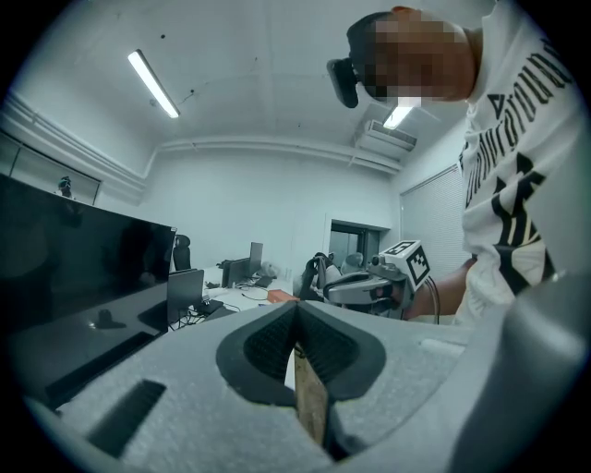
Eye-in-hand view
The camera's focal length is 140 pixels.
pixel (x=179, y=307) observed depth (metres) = 0.5
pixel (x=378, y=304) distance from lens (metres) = 0.2
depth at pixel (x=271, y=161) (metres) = 2.4
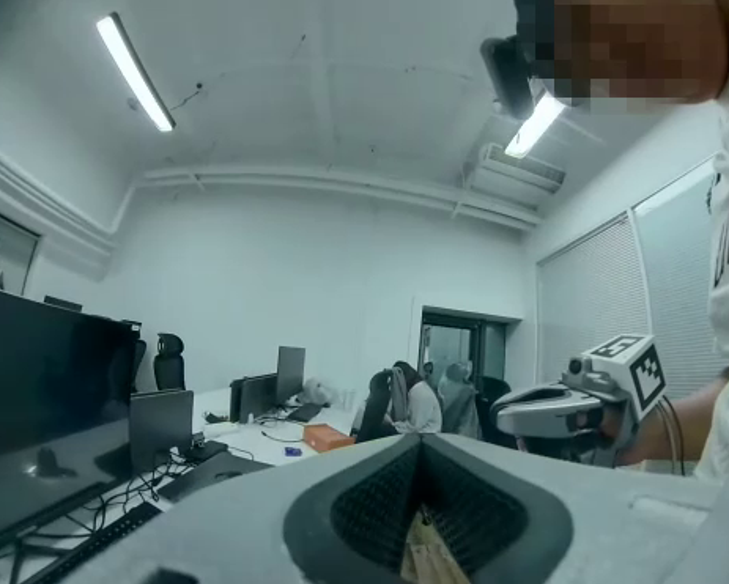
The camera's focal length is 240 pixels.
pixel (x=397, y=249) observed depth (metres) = 2.6
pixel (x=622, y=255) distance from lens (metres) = 1.1
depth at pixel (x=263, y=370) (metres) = 2.3
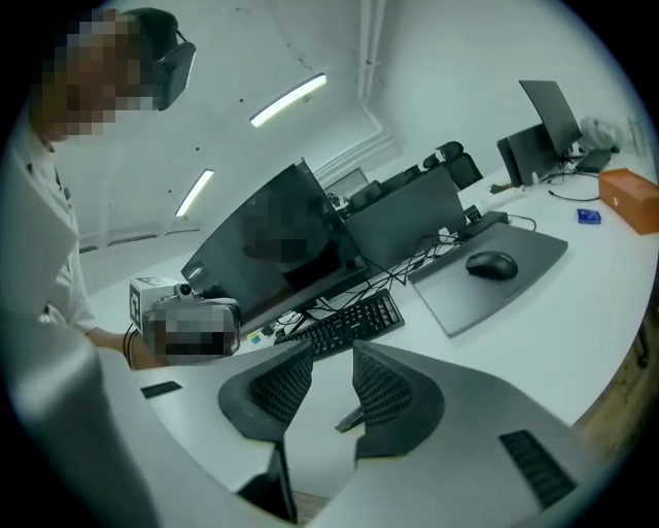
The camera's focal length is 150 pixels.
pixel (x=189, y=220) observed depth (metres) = 3.2
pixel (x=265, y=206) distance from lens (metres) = 0.4
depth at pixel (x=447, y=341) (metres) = 0.2
